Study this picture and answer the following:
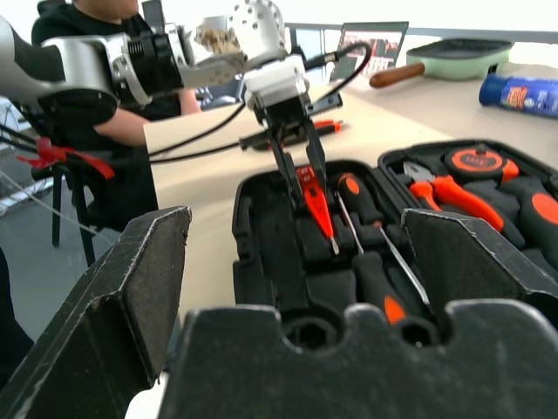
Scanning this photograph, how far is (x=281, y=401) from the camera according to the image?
0.040 metres

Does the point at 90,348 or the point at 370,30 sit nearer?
the point at 90,348

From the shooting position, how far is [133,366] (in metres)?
0.066

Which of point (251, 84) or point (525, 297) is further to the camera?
point (251, 84)

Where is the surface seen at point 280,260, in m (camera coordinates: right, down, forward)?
(0.004, 0.042, 0.271)

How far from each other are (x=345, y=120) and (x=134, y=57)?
0.341 m

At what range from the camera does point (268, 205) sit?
1.129 ft

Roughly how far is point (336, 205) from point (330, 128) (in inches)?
8.94

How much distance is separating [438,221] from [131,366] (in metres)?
0.076

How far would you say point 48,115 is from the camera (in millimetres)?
318

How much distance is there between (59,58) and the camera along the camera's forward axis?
0.992ft

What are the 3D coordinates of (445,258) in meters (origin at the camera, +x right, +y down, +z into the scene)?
(0.041, 0.013, 0.082)

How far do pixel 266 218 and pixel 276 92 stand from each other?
11.3cm

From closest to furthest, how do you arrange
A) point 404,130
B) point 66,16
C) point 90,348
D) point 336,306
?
point 90,348
point 336,306
point 404,130
point 66,16

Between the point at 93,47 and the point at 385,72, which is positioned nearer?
the point at 93,47

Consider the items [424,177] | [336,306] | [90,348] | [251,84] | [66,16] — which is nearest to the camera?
[90,348]

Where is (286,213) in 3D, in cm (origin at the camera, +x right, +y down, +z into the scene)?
(1.1, 0.6, 32.8)

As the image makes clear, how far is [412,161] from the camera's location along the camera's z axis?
370 millimetres

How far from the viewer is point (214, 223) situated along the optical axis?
0.351m

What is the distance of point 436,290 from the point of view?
8.6 centimetres

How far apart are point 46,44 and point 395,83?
0.566 m

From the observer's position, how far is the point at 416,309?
219 mm

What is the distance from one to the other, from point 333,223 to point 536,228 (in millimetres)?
151
